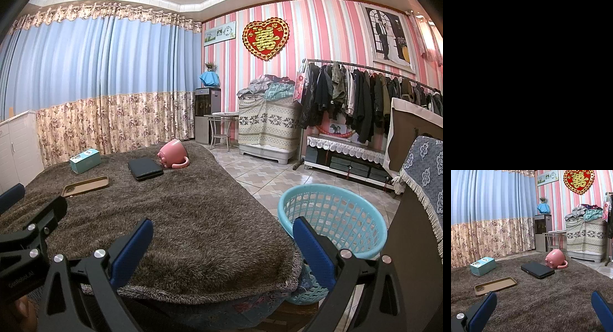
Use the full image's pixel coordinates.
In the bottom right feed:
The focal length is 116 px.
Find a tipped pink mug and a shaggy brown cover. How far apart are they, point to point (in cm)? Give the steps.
Tipped pink mug: pixel (555, 258), depth ≈ 49.3 cm
Shaggy brown cover: pixel (543, 318), depth ≈ 22.6 cm
Offset across the image ≈ 14.1 cm
Depth offset = 49.3 - 22.6 = 26.7 cm
Total distance = √(offset across the image² + depth offset²) = √(14.1² + 26.7²) = 30.2 cm
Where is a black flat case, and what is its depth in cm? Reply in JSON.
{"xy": [537, 269], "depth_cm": 46.2}
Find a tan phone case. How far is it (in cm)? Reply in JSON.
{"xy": [496, 286], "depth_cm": 36.8}
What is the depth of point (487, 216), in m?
2.243
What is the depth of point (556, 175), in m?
2.515
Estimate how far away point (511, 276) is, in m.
0.447
